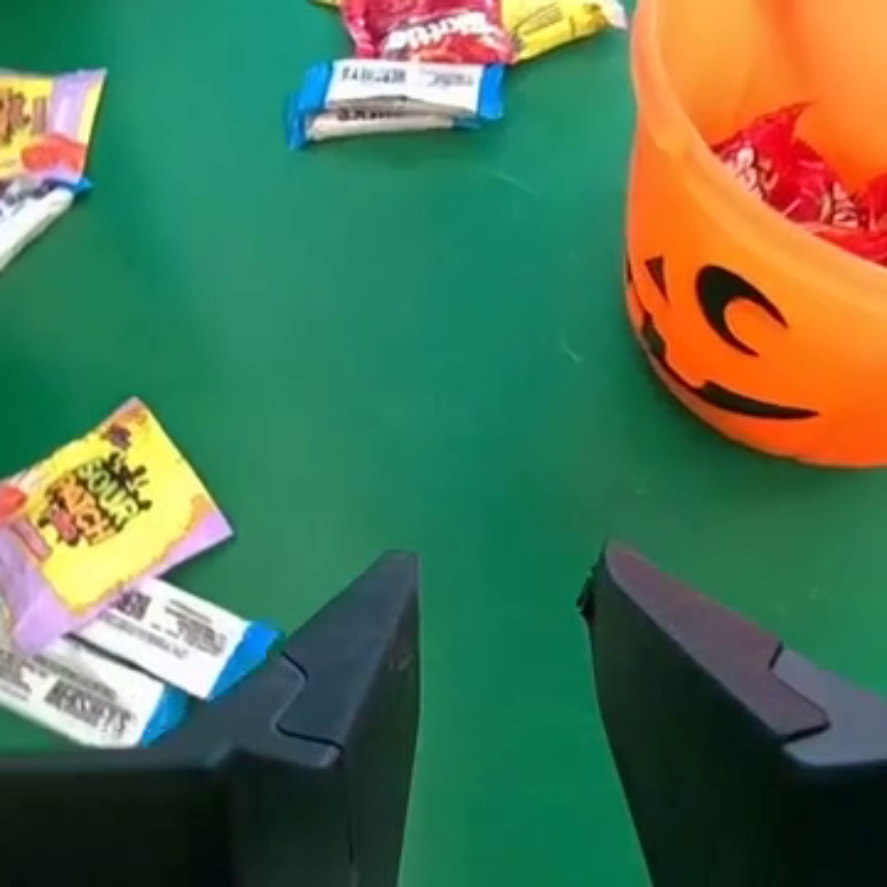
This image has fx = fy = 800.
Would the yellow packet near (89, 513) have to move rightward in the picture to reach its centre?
Yes.
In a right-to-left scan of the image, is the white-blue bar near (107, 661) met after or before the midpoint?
After.
